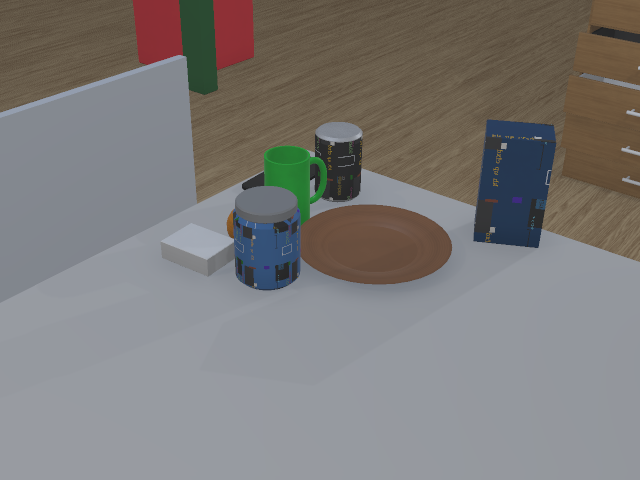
| the box at pixel (198, 249) est. width | 9.5 cm |
| point-to-point distance the box at pixel (198, 249)–the can at pixel (339, 160) | 27.8 cm |
| length (the can at pixel (339, 160)) | 12.4 cm |
| the jar at pixel (266, 237) span across | 8.4 cm |
| the jar at pixel (266, 237) real-world length | 13.6 cm |
| object width the can at pixel (339, 160) | 5.9 cm |
